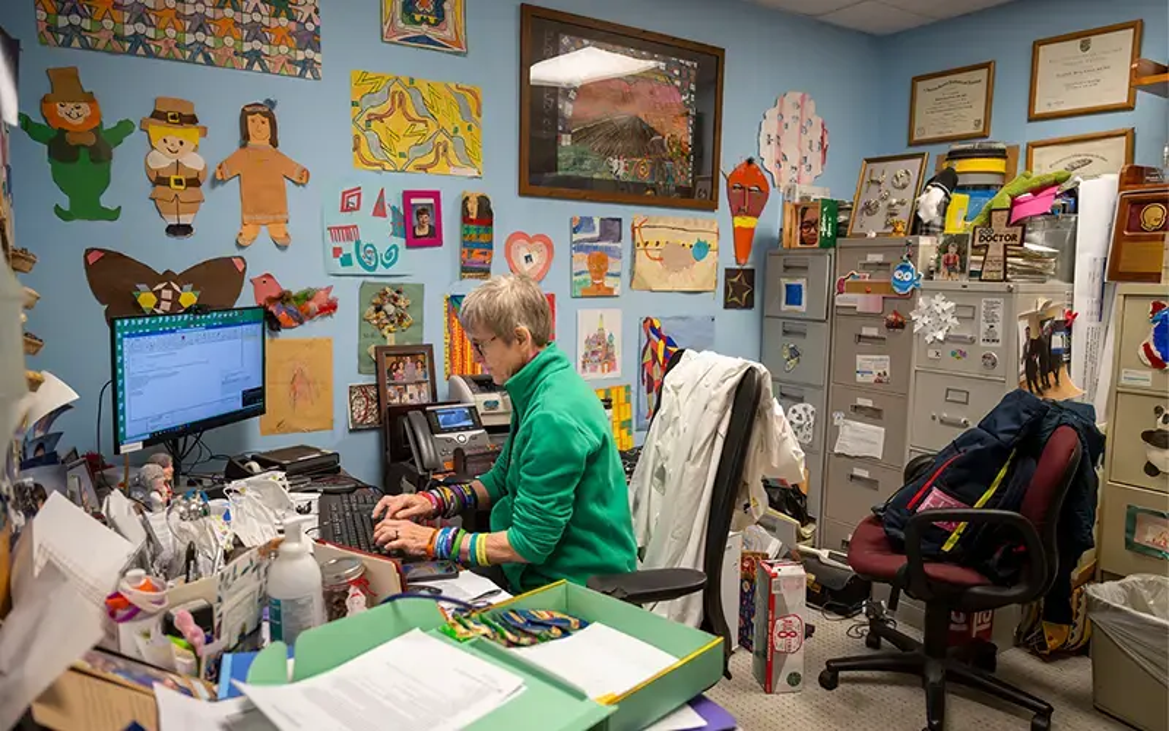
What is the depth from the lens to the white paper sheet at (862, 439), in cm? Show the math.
Edges: (837, 435), (884, 444)
Real size across the view ≈ 21.1 cm
Size in pixels = √((884 - 837)² + (444 - 435)²) = 48 px
Focal length ≈ 790 px
Depth = focal length · real size / size in pixels = 790 · 21.1 / 48 = 347.3 cm
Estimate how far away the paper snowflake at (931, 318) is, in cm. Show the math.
Edges: (935, 294), (935, 342)
Real size across the view ≈ 19.2 cm
Size in pixels = 342 - 294 = 48 px
Depth = focal length · real size / size in pixels = 790 · 19.2 / 48 = 316.0 cm
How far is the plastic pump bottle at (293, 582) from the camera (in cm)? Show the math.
Edges: (285, 522), (294, 642)
Real size across the view ≈ 17.8 cm
Size in pixels = √((294 - 285)² + (642 - 522)²) = 120 px
Depth = focal length · real size / size in pixels = 790 · 17.8 / 120 = 117.2 cm
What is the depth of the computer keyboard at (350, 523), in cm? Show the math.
Edges: (362, 486), (362, 551)
Real size across the view ≈ 14.8 cm
Size in pixels = 551 - 486 = 65 px
Depth = focal length · real size / size in pixels = 790 · 14.8 / 65 = 179.9 cm
